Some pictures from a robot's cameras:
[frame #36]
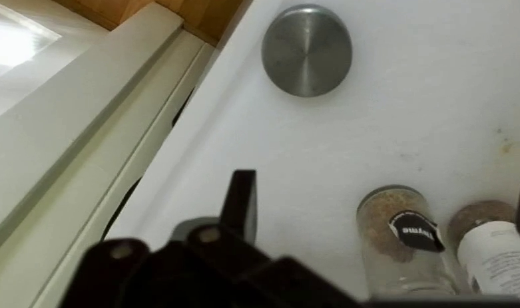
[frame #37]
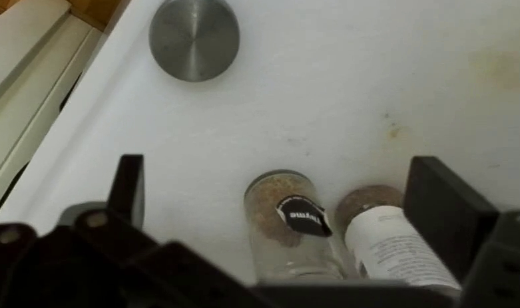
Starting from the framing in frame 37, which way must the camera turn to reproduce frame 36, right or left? left
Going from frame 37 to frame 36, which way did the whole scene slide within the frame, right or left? right
